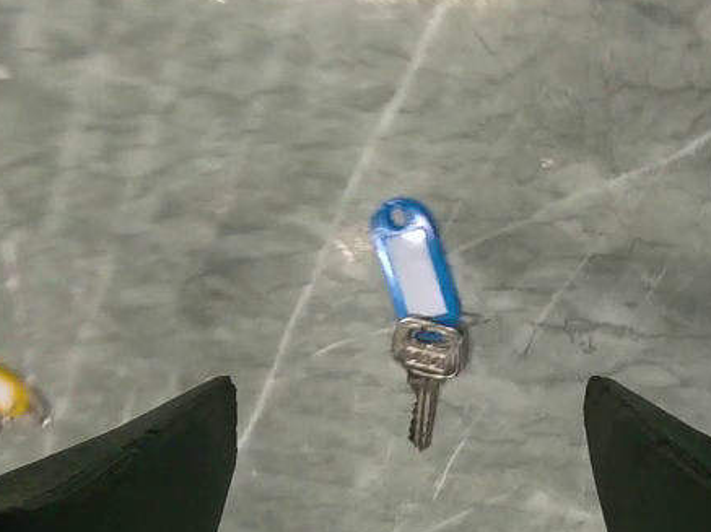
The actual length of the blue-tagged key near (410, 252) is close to four centimetres.
